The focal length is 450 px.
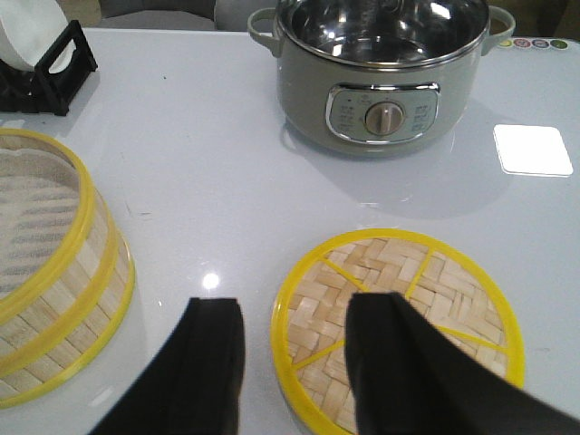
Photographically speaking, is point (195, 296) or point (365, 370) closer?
point (365, 370)

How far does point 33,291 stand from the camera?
12.50 inches

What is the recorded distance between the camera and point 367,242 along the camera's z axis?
45.8 centimetres

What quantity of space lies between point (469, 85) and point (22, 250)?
48.5cm

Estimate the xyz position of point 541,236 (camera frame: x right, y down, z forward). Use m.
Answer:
(0.274, 0.032, 0.484)

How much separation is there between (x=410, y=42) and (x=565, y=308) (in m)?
0.34

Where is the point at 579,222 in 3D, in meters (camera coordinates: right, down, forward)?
(0.322, 0.017, 0.495)

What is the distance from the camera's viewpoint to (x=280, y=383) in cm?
39.2

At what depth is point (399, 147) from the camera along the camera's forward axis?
0.52m

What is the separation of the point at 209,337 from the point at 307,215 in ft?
1.38

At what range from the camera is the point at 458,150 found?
56.9 cm

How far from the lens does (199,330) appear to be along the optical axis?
9.6cm

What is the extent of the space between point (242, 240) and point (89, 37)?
50.7 cm

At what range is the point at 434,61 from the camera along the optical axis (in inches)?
17.70

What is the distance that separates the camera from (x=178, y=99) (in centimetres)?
64.8

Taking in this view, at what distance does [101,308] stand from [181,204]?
16.3cm

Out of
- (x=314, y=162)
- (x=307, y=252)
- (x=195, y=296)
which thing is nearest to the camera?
(x=195, y=296)

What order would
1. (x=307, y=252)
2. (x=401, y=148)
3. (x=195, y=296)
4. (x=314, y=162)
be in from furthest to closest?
(x=314, y=162)
(x=401, y=148)
(x=307, y=252)
(x=195, y=296)

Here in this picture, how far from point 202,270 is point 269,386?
138mm

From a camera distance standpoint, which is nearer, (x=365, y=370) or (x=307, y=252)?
(x=365, y=370)

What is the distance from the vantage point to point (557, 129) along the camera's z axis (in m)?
0.59

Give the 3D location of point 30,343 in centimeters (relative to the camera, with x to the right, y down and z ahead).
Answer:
(-19.3, 10.2, 33.9)

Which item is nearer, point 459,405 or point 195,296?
point 459,405
